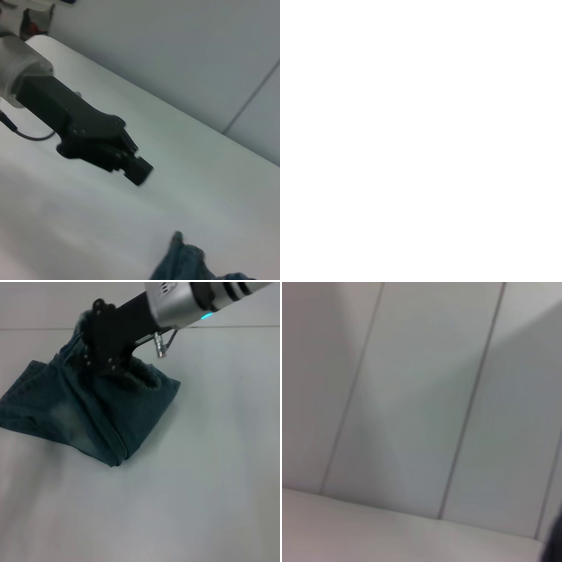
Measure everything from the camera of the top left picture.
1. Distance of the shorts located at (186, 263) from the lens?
The distance between the lens and the shorts located at (186, 263) is 42.6 cm.
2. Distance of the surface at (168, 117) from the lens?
The distance between the lens and the surface at (168, 117) is 63.5 cm.
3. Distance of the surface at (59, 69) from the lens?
The distance between the lens and the surface at (59, 69) is 59.5 cm.
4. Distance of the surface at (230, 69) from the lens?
The distance between the lens and the surface at (230, 69) is 62.9 cm.
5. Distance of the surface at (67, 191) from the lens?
The distance between the lens and the surface at (67, 191) is 42.8 cm.
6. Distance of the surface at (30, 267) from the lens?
The distance between the lens and the surface at (30, 267) is 34.7 cm.
